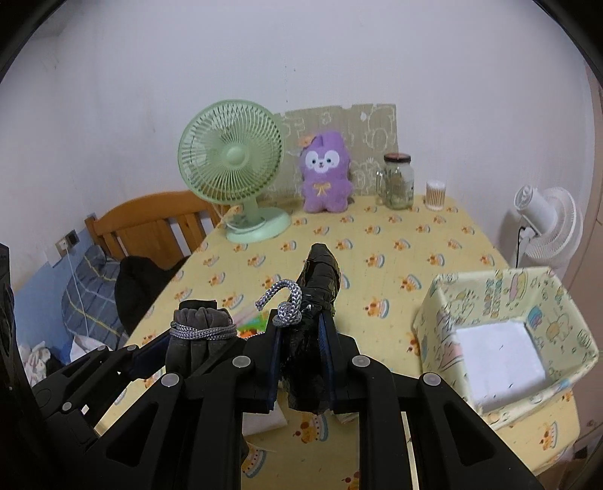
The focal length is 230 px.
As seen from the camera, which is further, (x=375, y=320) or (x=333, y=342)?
(x=375, y=320)

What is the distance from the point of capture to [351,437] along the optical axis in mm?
179

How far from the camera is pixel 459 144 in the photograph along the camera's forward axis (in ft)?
1.70

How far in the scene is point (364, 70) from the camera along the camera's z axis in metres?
0.46

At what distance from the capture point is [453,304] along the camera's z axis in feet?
0.71

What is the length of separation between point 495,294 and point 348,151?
0.55m

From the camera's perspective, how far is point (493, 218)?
615mm

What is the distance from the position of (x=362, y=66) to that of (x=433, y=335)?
2.153 feet

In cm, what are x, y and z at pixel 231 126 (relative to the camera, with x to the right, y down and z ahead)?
(-12.7, -24.7, 37.0)

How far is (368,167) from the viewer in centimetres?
62.8

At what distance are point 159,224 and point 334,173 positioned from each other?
725 mm

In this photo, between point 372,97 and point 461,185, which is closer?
point 372,97

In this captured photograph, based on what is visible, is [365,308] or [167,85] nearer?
[365,308]

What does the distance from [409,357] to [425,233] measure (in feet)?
1.02

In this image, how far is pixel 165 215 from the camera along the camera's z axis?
797 mm

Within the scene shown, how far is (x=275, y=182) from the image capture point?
70.4 cm

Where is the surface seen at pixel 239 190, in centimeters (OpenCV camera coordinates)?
(-12.0, -13.8, 44.4)
